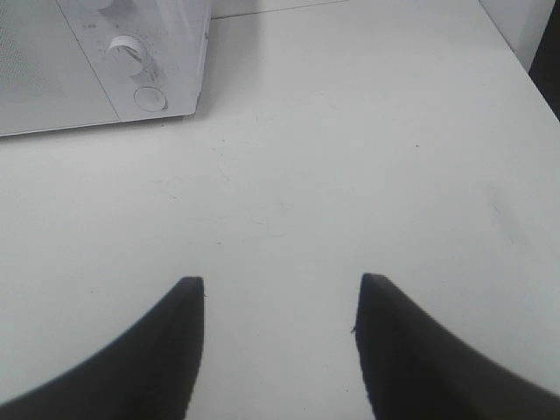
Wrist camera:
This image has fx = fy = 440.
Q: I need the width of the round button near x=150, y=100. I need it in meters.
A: 0.035 m.
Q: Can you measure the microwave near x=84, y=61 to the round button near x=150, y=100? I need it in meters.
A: 0.077 m.
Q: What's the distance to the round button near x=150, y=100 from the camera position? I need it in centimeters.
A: 50.9 cm.
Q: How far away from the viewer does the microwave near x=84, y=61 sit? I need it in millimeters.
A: 467 mm.
